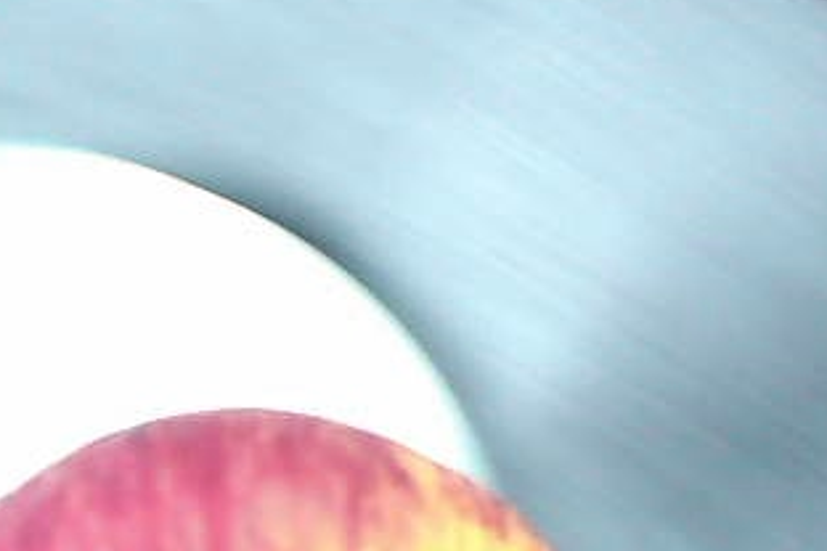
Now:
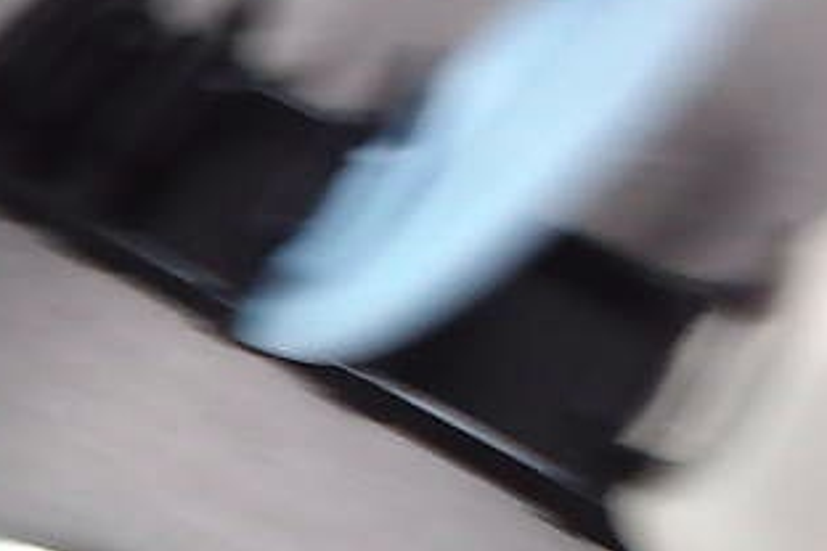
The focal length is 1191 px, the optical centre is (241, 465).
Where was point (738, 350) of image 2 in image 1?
out of view
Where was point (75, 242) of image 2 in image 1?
out of view
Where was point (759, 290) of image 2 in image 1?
out of view
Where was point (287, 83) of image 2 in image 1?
out of view
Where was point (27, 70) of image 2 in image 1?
out of view
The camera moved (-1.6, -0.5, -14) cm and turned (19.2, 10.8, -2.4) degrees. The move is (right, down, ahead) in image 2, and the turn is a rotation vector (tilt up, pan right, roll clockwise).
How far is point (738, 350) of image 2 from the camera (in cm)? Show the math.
Same point in image 1: out of view, so can't triangulate
Depth ≈ 45.5 cm
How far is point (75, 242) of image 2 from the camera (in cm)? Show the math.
Same point in image 1: out of view, so can't triangulate
Depth ≈ 48.8 cm
